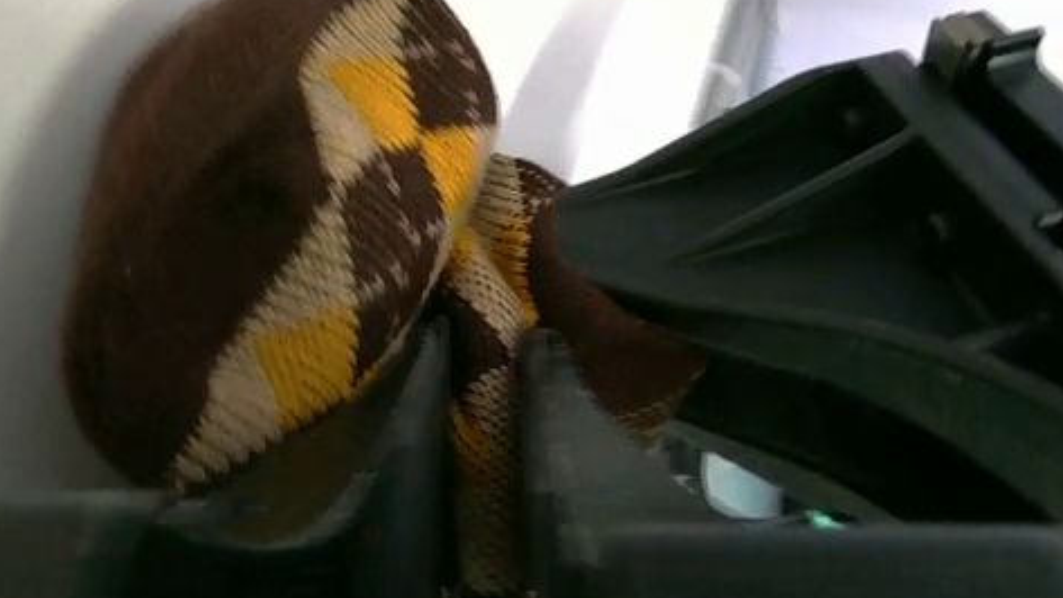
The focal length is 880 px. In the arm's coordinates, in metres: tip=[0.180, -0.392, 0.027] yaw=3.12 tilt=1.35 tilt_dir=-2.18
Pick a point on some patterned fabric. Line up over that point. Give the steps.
Patterned fabric: at (304, 189)
Where the gripper would land: (487, 346)
Offset right in the picture ~ -0.047 m
Offset up in the picture ~ 0.022 m
Picture right, in the arm's axes = (cos(yaw), sin(yaw)) = (cos(3.12), sin(3.12)) = (-1.000, 0.022)
Picture up, in the arm's axes = (-sin(yaw), cos(yaw)) = (-0.022, -1.000)
Move = offset right * picture right + offset up * picture up = -0.047 * (-1.000, 0.022) + 0.022 * (-0.022, -1.000) = (0.047, -0.023) m
New position = tip + move = (0.180, -0.392) + (0.047, -0.023) = (0.227, -0.415) m
Distance to move = sqrt(0.047**2 + (-0.023)**2) = 0.052 m
Lined up already (within 0.02 m)? 0.052 >= 0.02, so no
